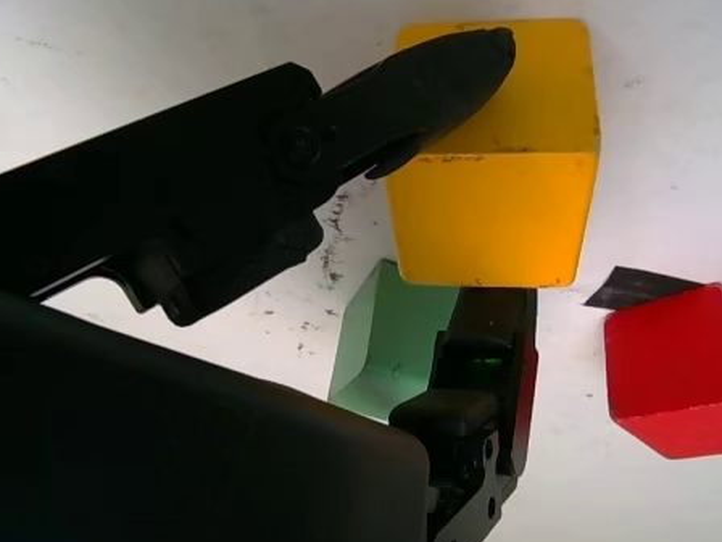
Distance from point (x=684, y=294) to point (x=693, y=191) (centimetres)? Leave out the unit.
5.6
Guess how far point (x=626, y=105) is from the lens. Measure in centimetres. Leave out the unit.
17.5
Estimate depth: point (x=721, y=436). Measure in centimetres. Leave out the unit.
22.8
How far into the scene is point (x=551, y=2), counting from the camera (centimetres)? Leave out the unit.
15.4
